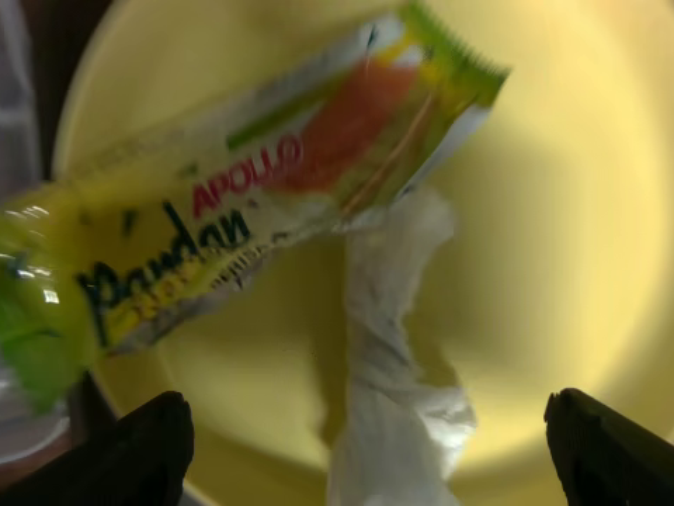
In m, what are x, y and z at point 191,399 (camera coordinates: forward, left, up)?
(0.126, 0.039, -0.040)

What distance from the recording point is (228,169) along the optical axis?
0.364 ft

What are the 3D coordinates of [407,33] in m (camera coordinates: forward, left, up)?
(0.115, -0.018, 0.056)

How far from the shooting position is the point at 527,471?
12.9cm

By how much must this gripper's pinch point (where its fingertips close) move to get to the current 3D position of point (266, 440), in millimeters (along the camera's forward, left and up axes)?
(35, 25, -19)

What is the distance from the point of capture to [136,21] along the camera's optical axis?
11.2 cm

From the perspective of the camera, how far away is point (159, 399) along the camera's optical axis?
0.090 metres

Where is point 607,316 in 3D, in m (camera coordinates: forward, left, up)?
(0.134, -0.083, -0.020)

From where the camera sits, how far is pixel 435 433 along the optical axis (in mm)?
124

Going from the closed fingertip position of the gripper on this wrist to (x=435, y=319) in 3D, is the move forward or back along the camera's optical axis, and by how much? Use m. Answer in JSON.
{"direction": "forward", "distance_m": 0.039}

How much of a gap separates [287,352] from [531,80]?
0.109 metres

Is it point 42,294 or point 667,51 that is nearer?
point 42,294

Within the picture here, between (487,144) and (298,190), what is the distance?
0.204 ft

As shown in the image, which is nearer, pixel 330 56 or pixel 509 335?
pixel 330 56

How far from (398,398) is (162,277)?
67mm

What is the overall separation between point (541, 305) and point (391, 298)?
0.159 ft

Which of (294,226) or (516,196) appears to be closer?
(294,226)

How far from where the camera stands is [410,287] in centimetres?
12.6

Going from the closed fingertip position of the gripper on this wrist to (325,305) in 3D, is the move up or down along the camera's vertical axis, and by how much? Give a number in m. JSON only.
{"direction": "up", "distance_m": 0.019}

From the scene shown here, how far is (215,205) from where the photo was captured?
0.361 ft

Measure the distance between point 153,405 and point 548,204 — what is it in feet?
0.388

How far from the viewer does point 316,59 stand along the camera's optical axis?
11.4cm

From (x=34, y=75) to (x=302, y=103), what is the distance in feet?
0.256

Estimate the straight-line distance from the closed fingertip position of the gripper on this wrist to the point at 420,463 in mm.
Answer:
37

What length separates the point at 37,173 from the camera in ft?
0.424
